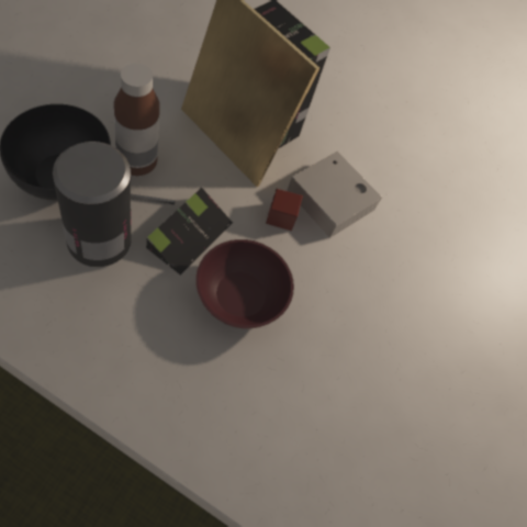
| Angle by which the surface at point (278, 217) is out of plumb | 1° |
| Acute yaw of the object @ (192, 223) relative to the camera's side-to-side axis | 53° |
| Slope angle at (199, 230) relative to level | 24° |
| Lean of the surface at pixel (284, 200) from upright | 90° |
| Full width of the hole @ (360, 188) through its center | 0.5 inches |
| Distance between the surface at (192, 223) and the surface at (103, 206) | 5.5 inches |
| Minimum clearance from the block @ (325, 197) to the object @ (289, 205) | 0.3 inches |
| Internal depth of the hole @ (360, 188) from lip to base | 0.2 inches |
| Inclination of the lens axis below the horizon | 59° |
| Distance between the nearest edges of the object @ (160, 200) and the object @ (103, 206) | 0.9 inches |
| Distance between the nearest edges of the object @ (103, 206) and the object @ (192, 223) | 0.6 inches |
